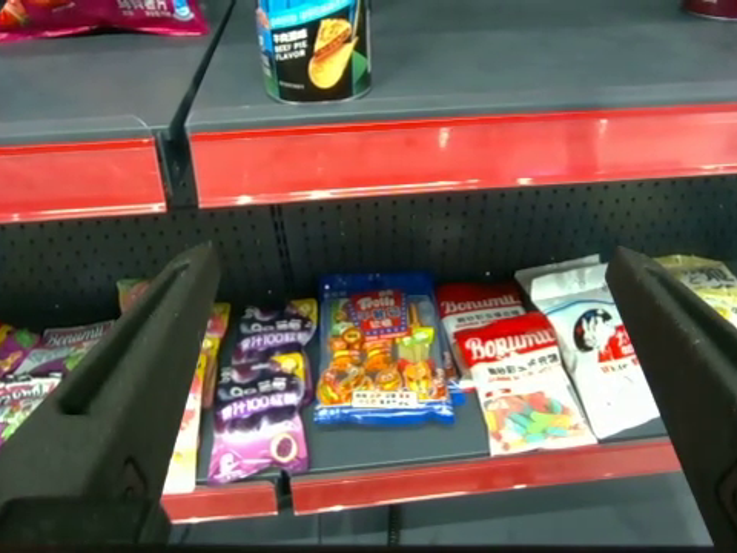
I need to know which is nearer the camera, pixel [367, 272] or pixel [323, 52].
pixel [323, 52]
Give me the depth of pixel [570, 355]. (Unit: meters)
0.623
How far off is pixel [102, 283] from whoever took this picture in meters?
0.728
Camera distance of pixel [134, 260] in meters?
0.709
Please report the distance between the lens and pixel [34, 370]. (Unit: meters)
0.662
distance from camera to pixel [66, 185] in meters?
0.283
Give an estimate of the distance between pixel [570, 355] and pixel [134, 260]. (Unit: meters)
0.602
